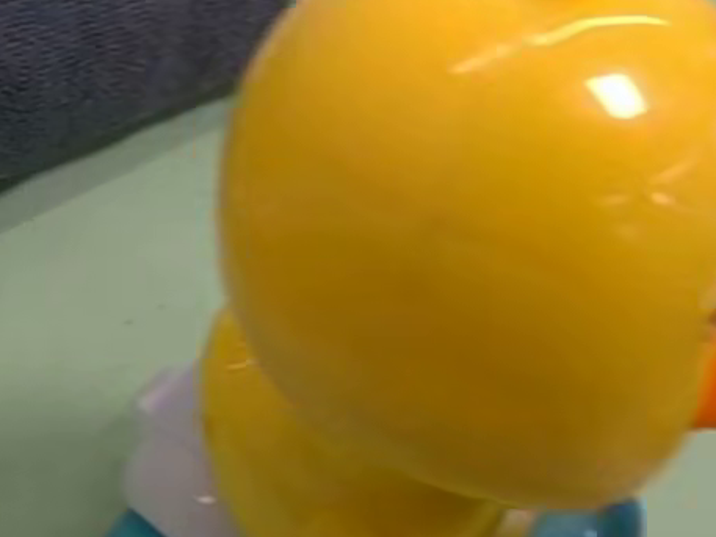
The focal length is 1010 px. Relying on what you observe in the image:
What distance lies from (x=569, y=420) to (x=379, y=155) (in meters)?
0.028

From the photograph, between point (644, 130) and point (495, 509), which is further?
point (495, 509)

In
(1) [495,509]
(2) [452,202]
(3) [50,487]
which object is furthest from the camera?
(3) [50,487]

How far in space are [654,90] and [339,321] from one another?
0.031 metres

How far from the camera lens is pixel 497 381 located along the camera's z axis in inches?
3.36

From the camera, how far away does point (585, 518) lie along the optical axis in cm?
12.4

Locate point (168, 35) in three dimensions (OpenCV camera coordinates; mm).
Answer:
(-39, -48, 208)

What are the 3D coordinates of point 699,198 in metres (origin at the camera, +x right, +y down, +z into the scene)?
(0.027, -0.005, 0.084)

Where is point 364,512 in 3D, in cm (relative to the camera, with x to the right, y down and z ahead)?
(0.0, 2.8, 11.6)

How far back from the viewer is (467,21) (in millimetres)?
82

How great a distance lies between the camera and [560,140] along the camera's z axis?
80 millimetres

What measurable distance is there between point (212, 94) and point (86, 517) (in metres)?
0.107

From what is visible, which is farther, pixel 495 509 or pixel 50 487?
pixel 50 487

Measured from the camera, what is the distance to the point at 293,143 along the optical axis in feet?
0.281

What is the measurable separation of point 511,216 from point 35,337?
5.21 inches

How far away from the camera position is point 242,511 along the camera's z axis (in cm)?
12.8

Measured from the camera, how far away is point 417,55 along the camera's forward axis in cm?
8.2

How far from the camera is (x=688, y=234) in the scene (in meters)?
0.084

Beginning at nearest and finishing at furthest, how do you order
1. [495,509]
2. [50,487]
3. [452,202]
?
[452,202] → [495,509] → [50,487]

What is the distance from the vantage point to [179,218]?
214 millimetres

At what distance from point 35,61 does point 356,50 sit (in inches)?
4.88

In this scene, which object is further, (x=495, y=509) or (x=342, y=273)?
(x=495, y=509)
